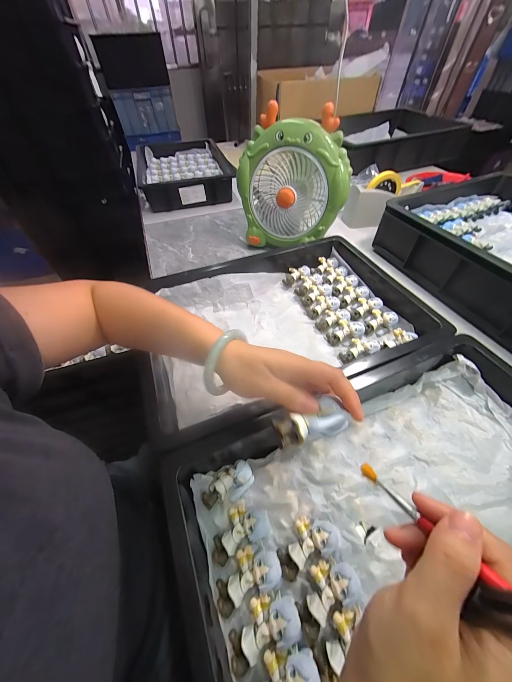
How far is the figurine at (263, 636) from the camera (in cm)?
21.2
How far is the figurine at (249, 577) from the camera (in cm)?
23.5
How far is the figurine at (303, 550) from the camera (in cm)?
24.7
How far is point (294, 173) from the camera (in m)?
0.522
